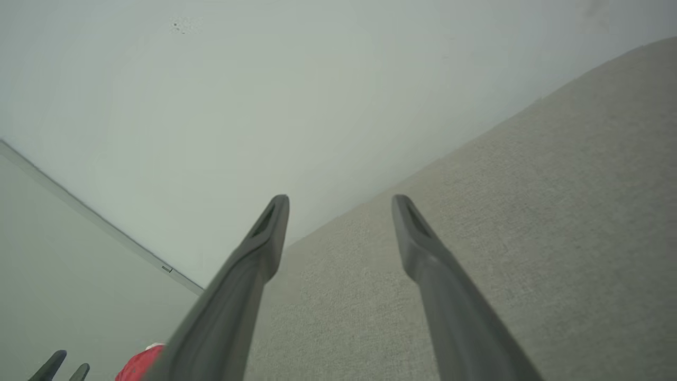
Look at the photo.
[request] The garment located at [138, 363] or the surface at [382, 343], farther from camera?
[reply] the garment located at [138, 363]
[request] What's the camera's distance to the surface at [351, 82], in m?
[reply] roughly 0.556 meters
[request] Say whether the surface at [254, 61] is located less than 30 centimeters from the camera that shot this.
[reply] no
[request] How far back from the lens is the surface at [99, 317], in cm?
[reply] roughly 74.6 centimeters
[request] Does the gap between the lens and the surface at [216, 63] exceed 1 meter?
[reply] no
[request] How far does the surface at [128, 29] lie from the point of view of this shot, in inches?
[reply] roughly 22.4 inches
